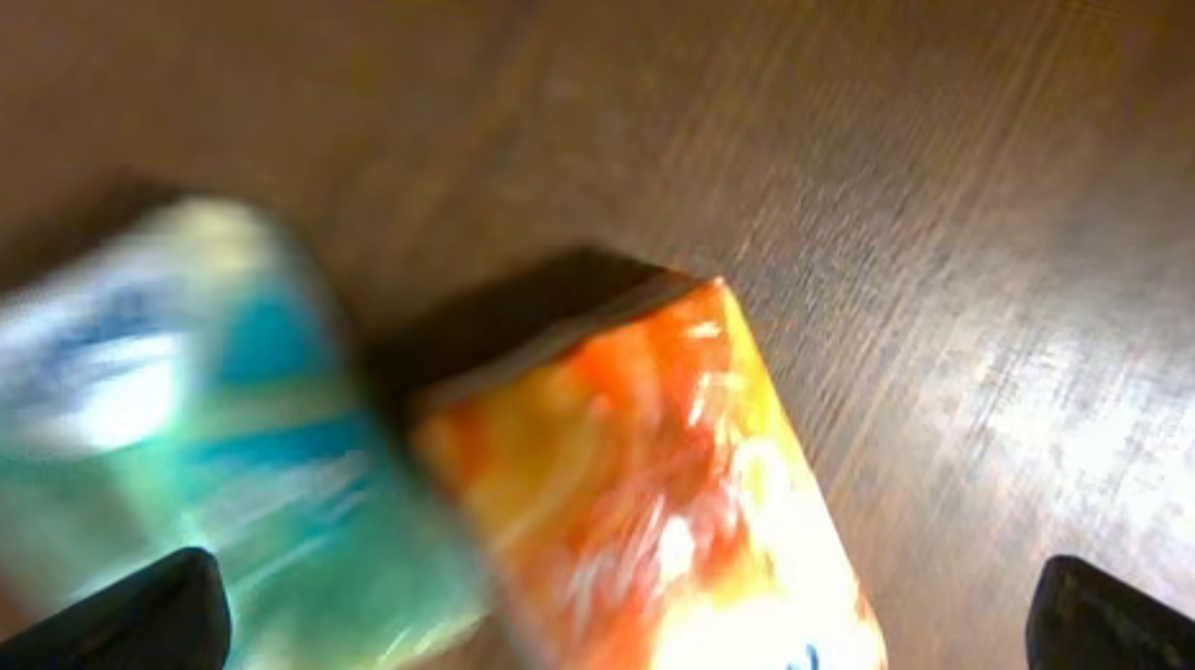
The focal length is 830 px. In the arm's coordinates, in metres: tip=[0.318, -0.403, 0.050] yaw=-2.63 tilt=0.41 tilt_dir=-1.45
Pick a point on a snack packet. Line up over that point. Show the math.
Snack packet: at (612, 451)
Going straight down, the gripper lands at: (592, 515)
Offset right in the picture ~ 0.003 m
Offset up in the picture ~ 0.010 m
Picture right, in the arm's axes = (cos(yaw), sin(yaw)) = (cos(-2.63), sin(-2.63)) = (-0.872, -0.490)
Picture up, in the arm's axes = (-sin(yaw), cos(yaw)) = (0.490, -0.872)
Move = offset right * picture right + offset up * picture up = 0.003 * (-0.872, -0.490) + 0.010 * (0.490, -0.872) = (0.002, -0.010) m
Goal = tip + move = (0.318, -0.403) + (0.002, -0.010) = (0.320, -0.413) m
Distance to move = sqrt(0.002**2 + (-0.010)**2) = 0.010 m
Lined up before the move (within 0.02 m)? 0.010 < 0.02, so yes
